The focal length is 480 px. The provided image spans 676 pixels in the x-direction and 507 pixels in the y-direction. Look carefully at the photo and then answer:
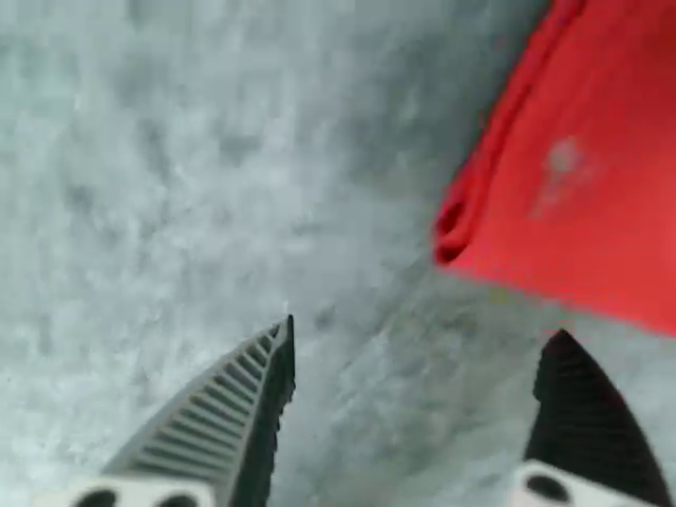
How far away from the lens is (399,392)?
0.199m

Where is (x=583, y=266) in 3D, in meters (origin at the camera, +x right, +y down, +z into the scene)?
(0.086, 0.004, 0.167)

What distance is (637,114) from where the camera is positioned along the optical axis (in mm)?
140

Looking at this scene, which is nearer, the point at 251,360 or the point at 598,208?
the point at 251,360

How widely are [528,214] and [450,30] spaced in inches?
2.45

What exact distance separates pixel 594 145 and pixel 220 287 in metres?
0.130

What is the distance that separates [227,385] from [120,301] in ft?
0.296

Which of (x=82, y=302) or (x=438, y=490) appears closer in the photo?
(x=82, y=302)

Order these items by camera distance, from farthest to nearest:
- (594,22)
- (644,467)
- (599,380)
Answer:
1. (594,22)
2. (599,380)
3. (644,467)

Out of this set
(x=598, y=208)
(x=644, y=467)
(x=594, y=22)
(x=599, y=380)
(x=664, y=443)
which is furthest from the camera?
(x=664, y=443)

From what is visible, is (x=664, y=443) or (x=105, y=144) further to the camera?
(x=664, y=443)

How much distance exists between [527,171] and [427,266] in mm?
46

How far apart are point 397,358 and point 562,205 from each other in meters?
0.083

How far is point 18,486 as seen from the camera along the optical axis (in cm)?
22.1

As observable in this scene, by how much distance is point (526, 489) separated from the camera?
73 millimetres

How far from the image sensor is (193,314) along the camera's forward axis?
0.175 metres

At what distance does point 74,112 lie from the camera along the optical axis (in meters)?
0.137

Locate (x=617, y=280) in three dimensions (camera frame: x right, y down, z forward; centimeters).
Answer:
(10.0, 0.9, 17.1)

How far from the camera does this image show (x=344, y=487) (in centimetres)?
23.0

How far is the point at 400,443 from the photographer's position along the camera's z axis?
21.6 centimetres

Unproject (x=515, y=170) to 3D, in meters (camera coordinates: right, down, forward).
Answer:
(0.055, -0.026, 0.145)

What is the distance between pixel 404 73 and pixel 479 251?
0.062 metres

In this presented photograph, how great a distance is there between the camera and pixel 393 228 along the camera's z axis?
16.1 centimetres
